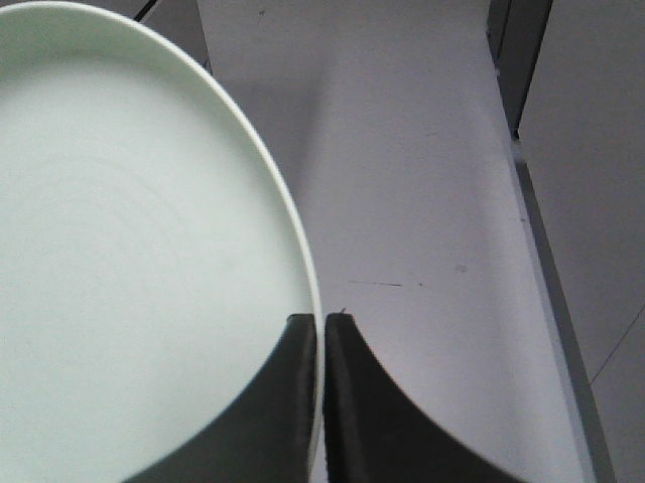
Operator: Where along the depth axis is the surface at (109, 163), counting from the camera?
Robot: It's 15.8 cm away.
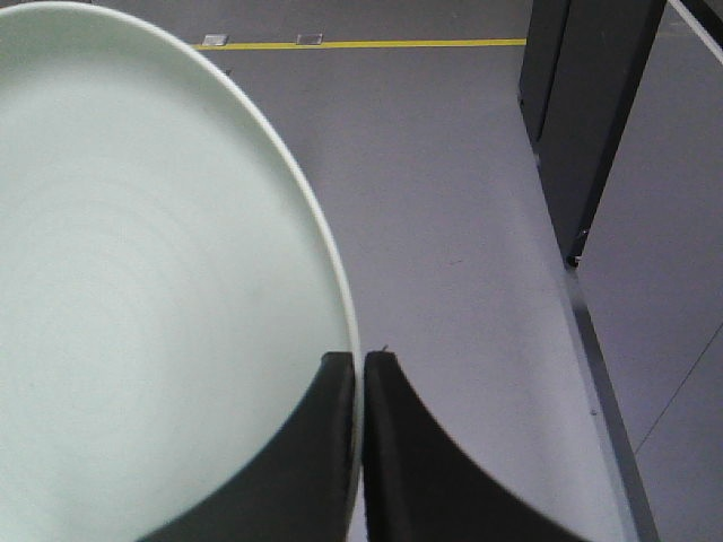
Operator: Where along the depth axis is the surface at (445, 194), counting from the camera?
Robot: It's 161.4 cm away.
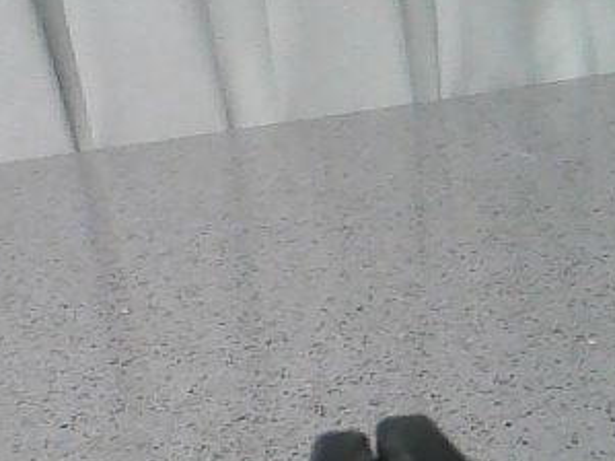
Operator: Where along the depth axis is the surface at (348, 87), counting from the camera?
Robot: It's 71.5 cm away.
